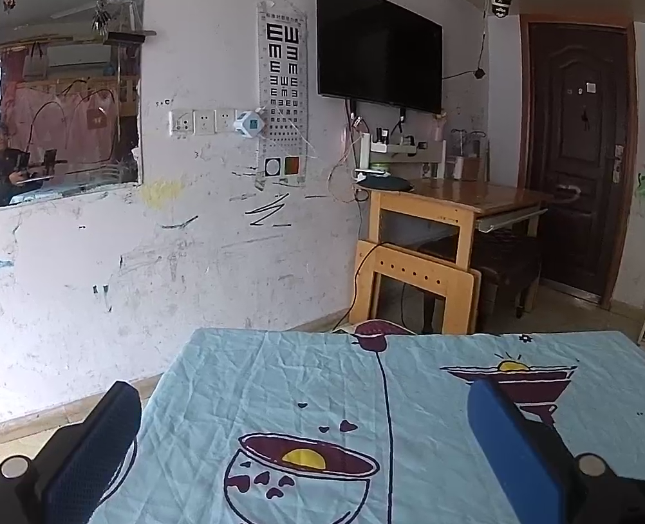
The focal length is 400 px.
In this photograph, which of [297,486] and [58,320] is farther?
[58,320]

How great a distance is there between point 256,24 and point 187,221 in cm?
79.7

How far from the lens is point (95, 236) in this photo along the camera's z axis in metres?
1.122

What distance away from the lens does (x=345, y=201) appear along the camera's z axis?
1.845 metres

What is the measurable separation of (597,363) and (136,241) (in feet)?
4.232

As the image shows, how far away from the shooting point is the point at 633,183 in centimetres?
199.1

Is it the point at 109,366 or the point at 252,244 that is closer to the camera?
the point at 109,366

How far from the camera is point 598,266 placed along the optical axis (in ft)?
7.606

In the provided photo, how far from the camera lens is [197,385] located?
34.0cm

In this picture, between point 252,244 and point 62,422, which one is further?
point 252,244

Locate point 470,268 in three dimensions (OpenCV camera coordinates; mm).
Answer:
(604, 25, 1543)

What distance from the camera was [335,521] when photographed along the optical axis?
209 mm

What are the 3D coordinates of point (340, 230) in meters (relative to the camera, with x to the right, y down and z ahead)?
(0.084, -0.147, 1.872)

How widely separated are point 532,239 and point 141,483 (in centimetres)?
230.8

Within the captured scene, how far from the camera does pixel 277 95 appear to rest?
1452mm

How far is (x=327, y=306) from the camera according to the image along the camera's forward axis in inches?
76.07

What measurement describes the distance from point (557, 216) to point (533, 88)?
3.113 feet
